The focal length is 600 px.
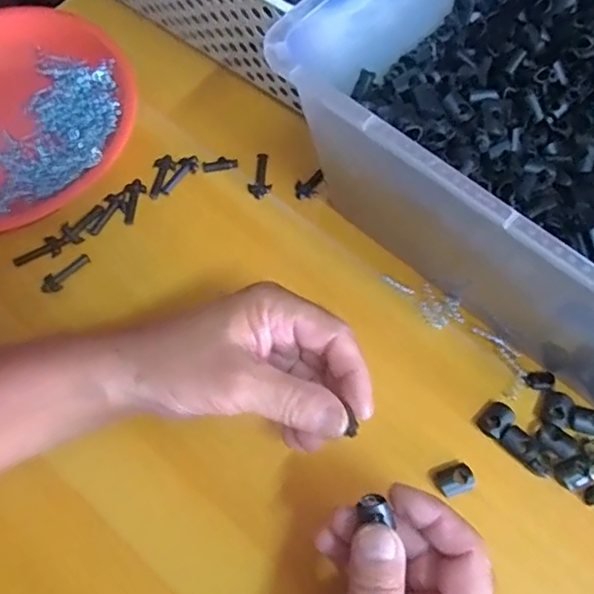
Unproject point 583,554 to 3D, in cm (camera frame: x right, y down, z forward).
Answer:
(15.6, 14.0, 32.6)

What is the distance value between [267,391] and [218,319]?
0.046 metres

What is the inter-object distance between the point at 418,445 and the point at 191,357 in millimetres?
148

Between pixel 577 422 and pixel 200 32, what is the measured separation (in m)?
0.371

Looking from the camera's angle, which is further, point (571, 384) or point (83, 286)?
point (83, 286)

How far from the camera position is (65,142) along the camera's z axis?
1.418 feet

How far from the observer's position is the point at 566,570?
0.324 m

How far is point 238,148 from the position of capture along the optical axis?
43.3 cm

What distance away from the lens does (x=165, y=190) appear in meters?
0.427

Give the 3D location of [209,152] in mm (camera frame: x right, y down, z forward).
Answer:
(-63, -105, 434)

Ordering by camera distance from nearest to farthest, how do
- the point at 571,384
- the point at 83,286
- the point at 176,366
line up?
the point at 176,366
the point at 571,384
the point at 83,286

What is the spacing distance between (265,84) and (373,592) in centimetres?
34.3

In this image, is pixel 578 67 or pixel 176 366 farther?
pixel 578 67

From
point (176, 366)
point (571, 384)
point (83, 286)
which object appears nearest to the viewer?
point (176, 366)

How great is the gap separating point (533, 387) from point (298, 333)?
15.2 cm

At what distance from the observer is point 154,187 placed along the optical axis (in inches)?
16.82

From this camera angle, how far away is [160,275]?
0.409 meters

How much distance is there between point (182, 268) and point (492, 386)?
0.711 feet

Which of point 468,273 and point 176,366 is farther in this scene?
point 468,273

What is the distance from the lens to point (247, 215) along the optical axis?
420 mm

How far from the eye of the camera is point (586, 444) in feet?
1.127

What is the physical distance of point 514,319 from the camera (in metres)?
0.377

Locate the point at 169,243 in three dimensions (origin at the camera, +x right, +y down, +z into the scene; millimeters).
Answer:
(-88, -37, 415)
